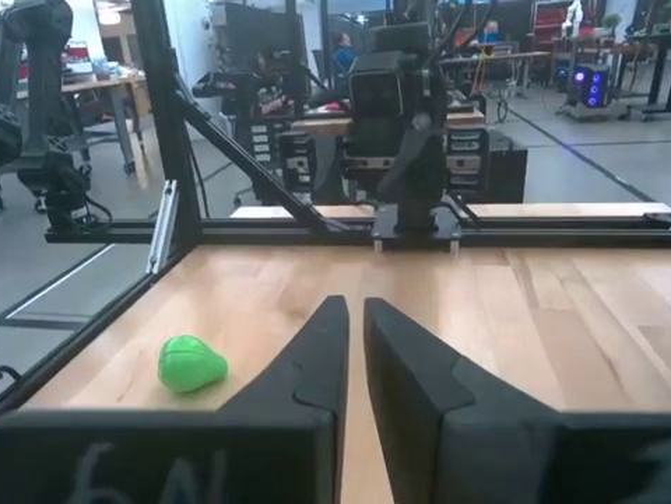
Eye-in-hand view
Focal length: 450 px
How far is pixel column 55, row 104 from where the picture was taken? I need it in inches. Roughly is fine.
27 inches
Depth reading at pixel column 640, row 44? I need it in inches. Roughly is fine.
190 inches
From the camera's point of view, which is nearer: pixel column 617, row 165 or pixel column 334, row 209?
pixel column 334, row 209
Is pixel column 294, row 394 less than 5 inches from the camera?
yes
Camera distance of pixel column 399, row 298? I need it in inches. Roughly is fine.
21 inches
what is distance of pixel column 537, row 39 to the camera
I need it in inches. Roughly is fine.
189 inches
